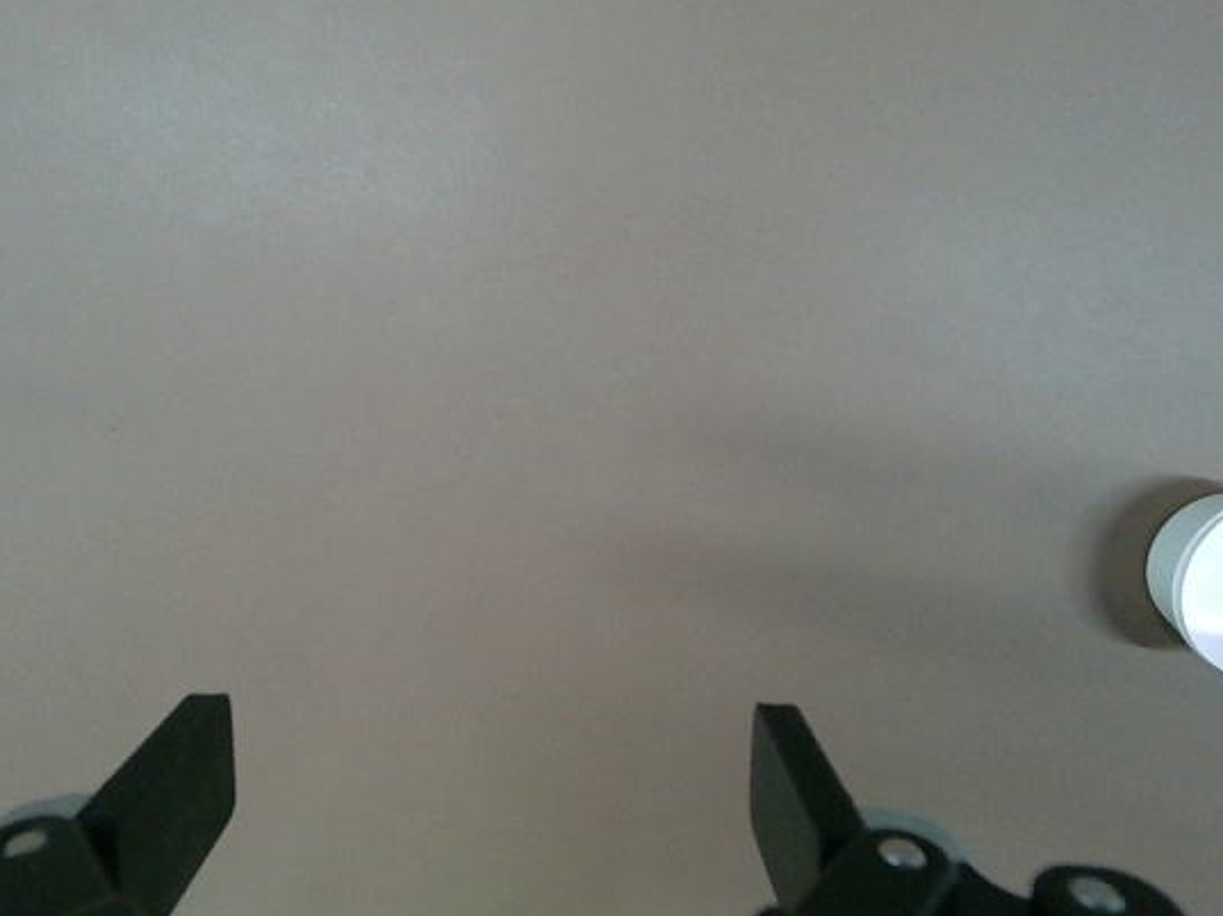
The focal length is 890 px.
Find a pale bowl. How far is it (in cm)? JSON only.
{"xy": [1221, 582], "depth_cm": 54.8}
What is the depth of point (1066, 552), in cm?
58.5
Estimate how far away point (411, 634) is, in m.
0.60
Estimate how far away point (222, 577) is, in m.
0.60
